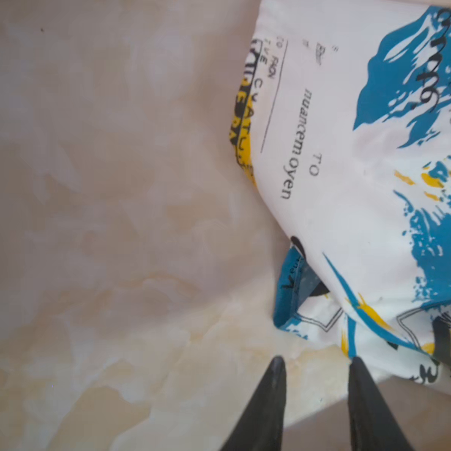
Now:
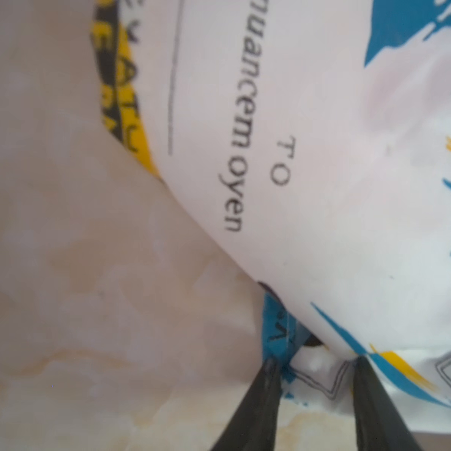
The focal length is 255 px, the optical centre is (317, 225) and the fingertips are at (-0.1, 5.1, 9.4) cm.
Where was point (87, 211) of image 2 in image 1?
[196, 185]
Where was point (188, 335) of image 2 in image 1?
[238, 275]
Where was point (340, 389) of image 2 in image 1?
[336, 326]
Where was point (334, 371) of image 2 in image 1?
[332, 312]
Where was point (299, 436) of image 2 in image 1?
[304, 369]
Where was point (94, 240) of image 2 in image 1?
[195, 202]
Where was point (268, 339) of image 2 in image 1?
[282, 287]
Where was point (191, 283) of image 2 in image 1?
[247, 239]
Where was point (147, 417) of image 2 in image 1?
[200, 334]
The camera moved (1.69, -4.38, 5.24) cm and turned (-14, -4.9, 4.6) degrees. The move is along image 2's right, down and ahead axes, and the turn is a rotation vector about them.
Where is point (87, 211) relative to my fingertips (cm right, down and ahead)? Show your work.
Match in image 1: (196, 185)
Lens distortion: small
Without the rotation = (196, 185) rotated by (14, 4.9, -4.6) degrees = (210, 130)
Shift in x = 210 - 87 = 123 px
Pixels from centre = 210 - 317 = -107 px
Depth = (focal length * move right - pixels from centre * move ahead) / shift = (255 * 1.69 - (-107) * 5.24) / 123 = (430.95 - (-560.68)) / 123 = 991.63 / 123 = 8.1 cm
Right of the camera = (x - centre x) * depth / focal length = (87 - 317) * 8.1 / 255 = -7.3 cm
Down from the camera = (y - centre y) * depth / focal length = (211 - 225) * 8.1 / 255 = -0.4 cm
From the fingertips = (right, down, depth) - fingertips = (-7.3, -0.4, 8.1) - (-0.1, 5.1, 9.4) = (-7.2, -5.5, -1.3) cm
Between the fingers? no
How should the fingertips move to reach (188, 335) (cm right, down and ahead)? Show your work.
Match in image 1: (238, 275)
Lens distortion: small
Without the rotation = (238, 275) rotated by (14, 4.9, -4.6) degrees = (264, 217)
Shift in y = 217 - 335 = -118 px
Pixels from centre = 217 - 225 = -8 px
Depth = (focal length * move down - pixels from centre * move ahead) / shift = (255 * (-4.38) - (-8) * 5.24) / (-118) = (-1116.9 - (-41.92)) / (-118) = -1074.98 / (-118) = 9.1 cm
Right of the camera ~ -4.6 cm
Down from the camera ~ 3.7 cm
From the fingertips = (right, down, depth) - fingertips = (-4.6, 3.7, 9.1) - (-0.1, 5.1, 9.4) = (-4.5, -1.4, -0.3) cm
Between the fingers? maybe
